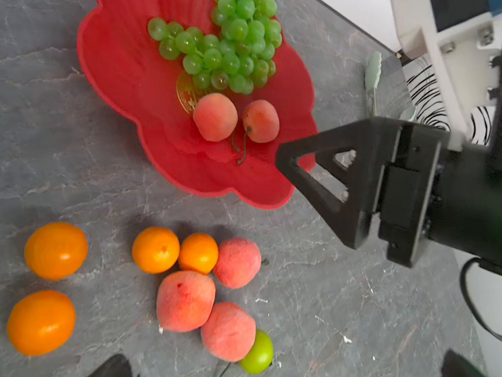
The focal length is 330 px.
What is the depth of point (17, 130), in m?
0.228
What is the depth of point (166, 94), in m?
0.317
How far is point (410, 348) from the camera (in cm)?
48.1
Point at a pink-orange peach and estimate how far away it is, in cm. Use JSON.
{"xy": [216, 114], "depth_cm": 30.7}
